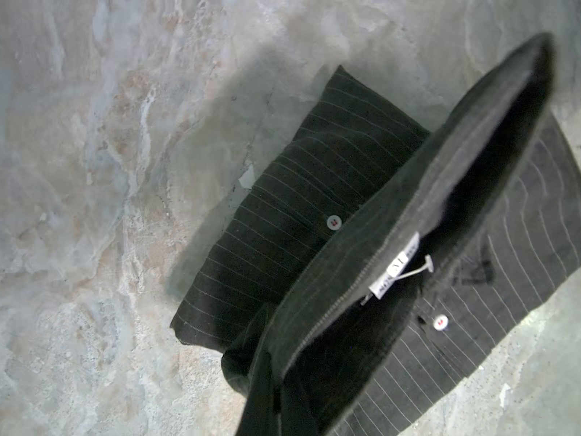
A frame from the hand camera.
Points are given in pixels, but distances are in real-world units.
pixel 163,242 ↔ pixel 375,68 distance: 24.6 centimeters
pixel 319,80 to pixel 14,236 dist: 31.1 centimeters
viewer distance to pixel 170,278: 22.0 centimeters
depth order pixel 529,350 vs pixel 85,84 - farther: Pixel 529,350
pixel 319,80 camera depth: 22.7 centimeters
